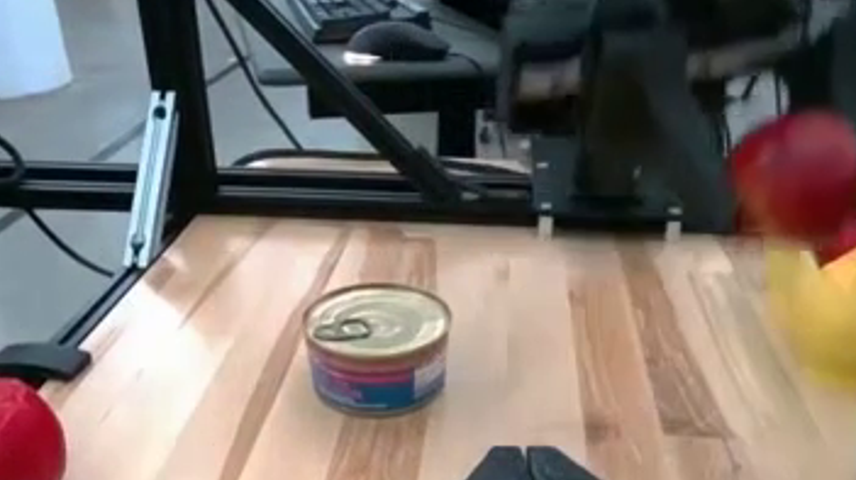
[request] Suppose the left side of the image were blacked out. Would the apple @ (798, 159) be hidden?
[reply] no
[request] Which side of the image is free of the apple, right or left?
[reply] left
